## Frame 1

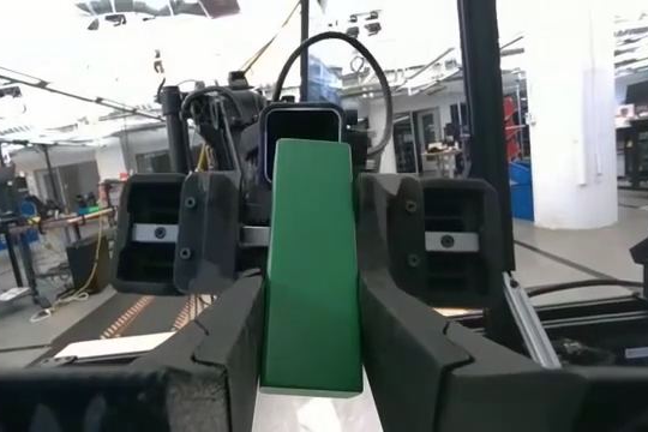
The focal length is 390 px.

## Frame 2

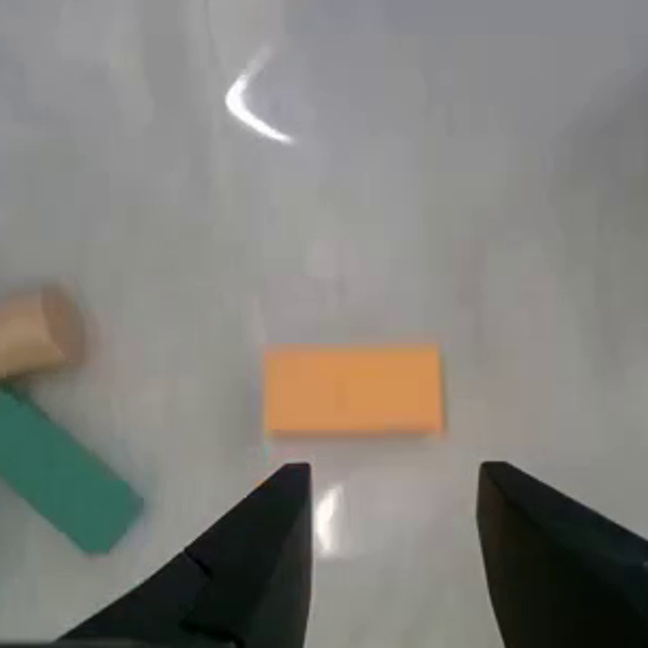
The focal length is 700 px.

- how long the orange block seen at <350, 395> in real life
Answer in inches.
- 2.4 inches
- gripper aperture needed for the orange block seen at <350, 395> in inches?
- 1.2 inches
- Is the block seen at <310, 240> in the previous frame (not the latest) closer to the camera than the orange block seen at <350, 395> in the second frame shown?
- Yes
